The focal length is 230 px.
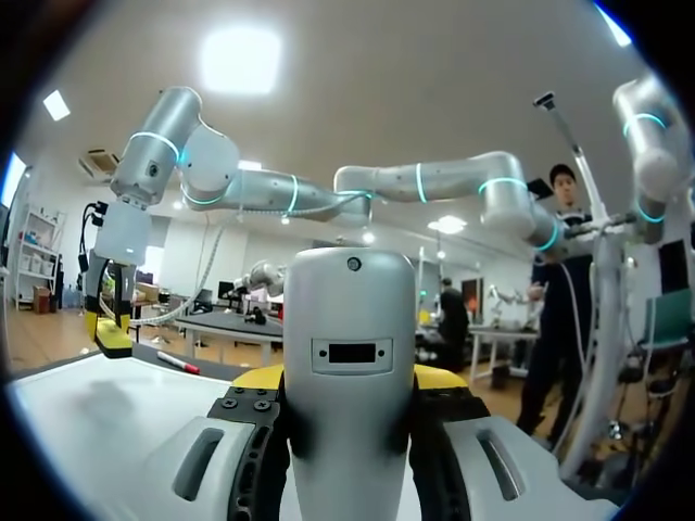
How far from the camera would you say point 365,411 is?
0.067 m

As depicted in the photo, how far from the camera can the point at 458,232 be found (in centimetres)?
419.9

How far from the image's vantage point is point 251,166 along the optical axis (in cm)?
267.4

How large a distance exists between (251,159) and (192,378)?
2.887 metres

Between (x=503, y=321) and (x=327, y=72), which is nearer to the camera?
(x=327, y=72)

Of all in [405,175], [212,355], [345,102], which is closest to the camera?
[405,175]

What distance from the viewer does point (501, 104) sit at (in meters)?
1.320

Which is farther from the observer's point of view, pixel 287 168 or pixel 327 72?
pixel 287 168

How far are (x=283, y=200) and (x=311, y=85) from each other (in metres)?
1.737

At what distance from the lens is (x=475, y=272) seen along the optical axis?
15.802 feet

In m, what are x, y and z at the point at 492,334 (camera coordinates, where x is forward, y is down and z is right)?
(2.619, 0.898, 1.893)

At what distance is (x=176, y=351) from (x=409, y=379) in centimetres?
369.6

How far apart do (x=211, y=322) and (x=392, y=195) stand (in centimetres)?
134.3

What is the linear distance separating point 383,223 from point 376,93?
281.6cm

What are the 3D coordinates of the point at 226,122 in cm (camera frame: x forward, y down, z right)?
(179.4, -155.2, -133.6)

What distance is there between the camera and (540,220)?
42.1cm

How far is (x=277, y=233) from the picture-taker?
4.601 meters

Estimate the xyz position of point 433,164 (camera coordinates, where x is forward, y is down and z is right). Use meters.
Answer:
(0.486, -0.250, 0.194)

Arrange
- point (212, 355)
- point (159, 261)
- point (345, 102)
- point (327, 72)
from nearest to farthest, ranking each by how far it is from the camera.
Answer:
point (327, 72) → point (345, 102) → point (212, 355) → point (159, 261)

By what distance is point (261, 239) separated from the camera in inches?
175.89

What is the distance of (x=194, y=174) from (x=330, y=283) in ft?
1.110

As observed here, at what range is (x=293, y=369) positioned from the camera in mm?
74

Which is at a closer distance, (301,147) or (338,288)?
(338,288)
